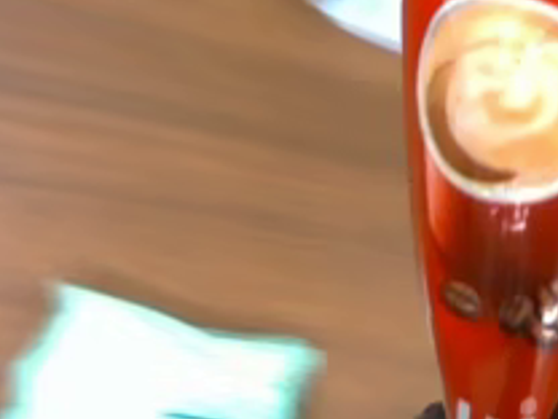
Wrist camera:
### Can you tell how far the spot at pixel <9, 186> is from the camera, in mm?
about 456mm

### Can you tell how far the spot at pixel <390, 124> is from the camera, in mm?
about 504mm

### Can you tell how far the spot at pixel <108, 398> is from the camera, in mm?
about 427mm

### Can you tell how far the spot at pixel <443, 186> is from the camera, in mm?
about 70mm

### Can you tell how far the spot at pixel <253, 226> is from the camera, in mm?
about 477mm

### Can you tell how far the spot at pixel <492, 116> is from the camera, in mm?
about 66mm

